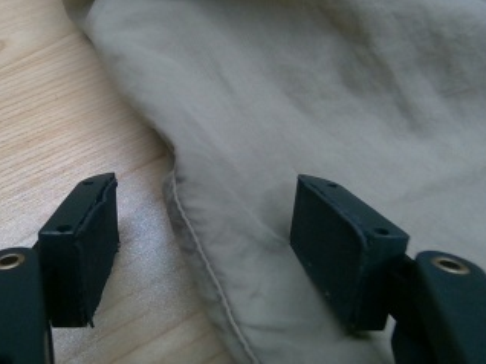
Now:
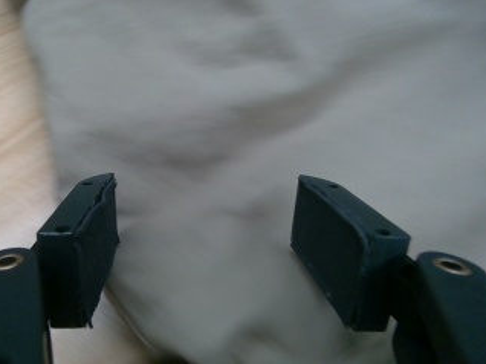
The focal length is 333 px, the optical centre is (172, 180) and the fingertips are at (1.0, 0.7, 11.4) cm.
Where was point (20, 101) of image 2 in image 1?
[52, 22]
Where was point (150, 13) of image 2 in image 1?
out of view
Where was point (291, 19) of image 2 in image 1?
out of view
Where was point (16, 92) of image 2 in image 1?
[48, 15]
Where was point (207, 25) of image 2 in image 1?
out of view
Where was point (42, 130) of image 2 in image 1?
[70, 45]
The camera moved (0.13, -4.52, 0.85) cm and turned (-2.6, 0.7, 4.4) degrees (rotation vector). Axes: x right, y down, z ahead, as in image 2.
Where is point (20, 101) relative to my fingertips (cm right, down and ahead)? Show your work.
In image 1: (52, 22)
Lens distortion: small
With the camera's turn undone = (52, 22) rotated by (2.6, -0.7, -4.4) degrees = (32, 12)
Shift in y = 12 − 101 = -89 px
Pixels from centre = 12 − 180 = -168 px
Depth = (focal length × move down − pixels from centre × move ahead) / shift = (333 × (-4.52) − (-168) × 0.85) / (-89) = (-1505.16 − (-142.8)) / (-89) = -1362.36 / (-89) = 15.3 cm
Right of the camera = (x − centre x) × depth / focal length = (20 − 172) × 15.3 / 333 = -7.0 cm
Down from the camera = (y − centre y) × depth / focal length = (101 − 180) × 15.3 / 333 = -3.6 cm
Offset = (right, down, depth) − fingertips = (-7.0, -3.6, 15.3) − (1.0, 0.7, 11.4) = (-8.0, -4.3, 3.9) cm
Between the fingers? no
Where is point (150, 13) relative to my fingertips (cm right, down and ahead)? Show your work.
In image 1: out of view, so can't triangulate
Depth by eye ≈ 16.5 cm
Right of the camera = (x − centre x) × depth / focal length = (150 − 172) × 16.5 / 333 = -1.1 cm
Down from the camera = (y − centre y) × depth / focal length = (13 − 180) × 16.5 / 333 = -8.3 cm
Offset = (right, down, depth) − fingertips = (-1.1, -8.3, 16.5) − (1.0, 0.7, 11.4) = (-2.1, -9.0, 5.1) cm
Between the fingers? no
